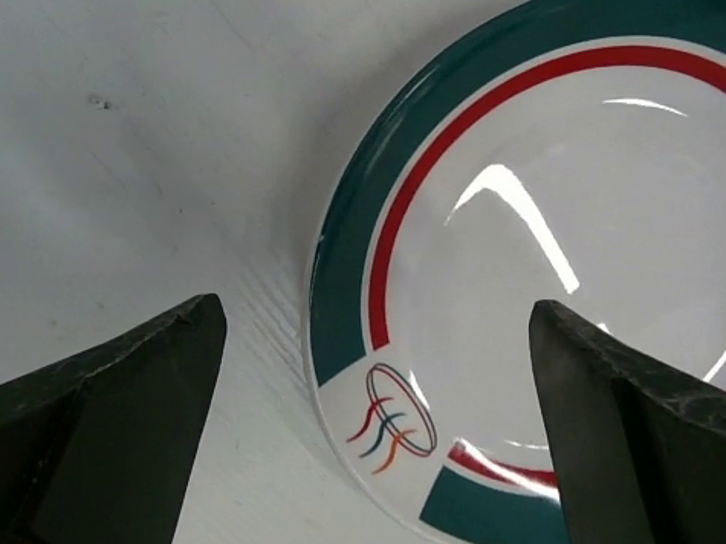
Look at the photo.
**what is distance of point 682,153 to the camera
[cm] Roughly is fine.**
Point 682,153 has a depth from the camera of 19 centimetres.

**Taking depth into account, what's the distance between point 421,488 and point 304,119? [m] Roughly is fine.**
Straight-line distance, point 421,488 to point 304,119: 0.13 metres.

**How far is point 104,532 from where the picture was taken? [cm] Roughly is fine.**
From the lens, point 104,532 is about 10 centimetres away.

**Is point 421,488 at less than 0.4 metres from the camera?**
Yes

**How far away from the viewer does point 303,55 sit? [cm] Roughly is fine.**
In camera coordinates, point 303,55 has a depth of 17 centimetres.

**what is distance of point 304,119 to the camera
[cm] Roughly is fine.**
Relative to the camera, point 304,119 sits at a depth of 18 centimetres.

